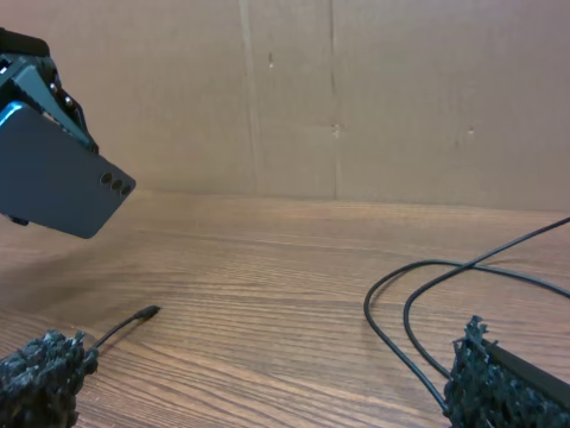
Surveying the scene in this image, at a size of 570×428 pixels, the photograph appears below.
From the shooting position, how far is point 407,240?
51.6 centimetres

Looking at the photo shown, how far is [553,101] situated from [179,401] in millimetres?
558

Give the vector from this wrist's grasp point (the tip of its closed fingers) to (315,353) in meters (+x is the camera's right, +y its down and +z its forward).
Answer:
(0.031, 0.091, 0.254)

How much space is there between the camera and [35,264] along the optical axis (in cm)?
54.2

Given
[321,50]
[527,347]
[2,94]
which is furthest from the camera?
[321,50]

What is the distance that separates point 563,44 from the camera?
0.477 meters

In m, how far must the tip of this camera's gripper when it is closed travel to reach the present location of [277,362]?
0.267

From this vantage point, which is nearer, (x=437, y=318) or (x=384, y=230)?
(x=437, y=318)

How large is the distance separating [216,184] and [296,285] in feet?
1.156

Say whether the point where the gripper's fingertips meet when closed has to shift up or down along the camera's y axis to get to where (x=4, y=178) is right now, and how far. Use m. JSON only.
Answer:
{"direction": "up", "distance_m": 0.059}

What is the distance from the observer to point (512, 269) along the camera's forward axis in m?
0.439

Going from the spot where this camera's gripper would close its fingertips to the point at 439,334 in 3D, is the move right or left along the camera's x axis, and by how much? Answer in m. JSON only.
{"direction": "right", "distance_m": 0.145}

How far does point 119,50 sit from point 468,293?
0.686 m

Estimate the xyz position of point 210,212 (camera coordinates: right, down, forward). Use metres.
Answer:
(-0.128, -0.003, 0.661)

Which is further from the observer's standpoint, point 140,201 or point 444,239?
point 140,201

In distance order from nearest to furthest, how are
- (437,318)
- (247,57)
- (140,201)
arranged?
(437,318)
(247,57)
(140,201)

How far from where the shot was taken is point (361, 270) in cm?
46.1

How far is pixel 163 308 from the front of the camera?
0.427 metres

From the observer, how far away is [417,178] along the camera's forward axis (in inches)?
23.70

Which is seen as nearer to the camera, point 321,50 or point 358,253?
point 358,253

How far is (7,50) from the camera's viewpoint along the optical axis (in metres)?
0.370

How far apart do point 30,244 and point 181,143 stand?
307mm

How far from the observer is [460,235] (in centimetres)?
51.4

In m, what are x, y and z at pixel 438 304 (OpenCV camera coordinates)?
(0.155, 0.092, 0.395)

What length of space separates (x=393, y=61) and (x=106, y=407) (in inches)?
21.11

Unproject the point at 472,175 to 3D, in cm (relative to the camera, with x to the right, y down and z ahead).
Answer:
(27.4, -5.7, 57.3)

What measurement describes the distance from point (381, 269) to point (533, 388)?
398 mm
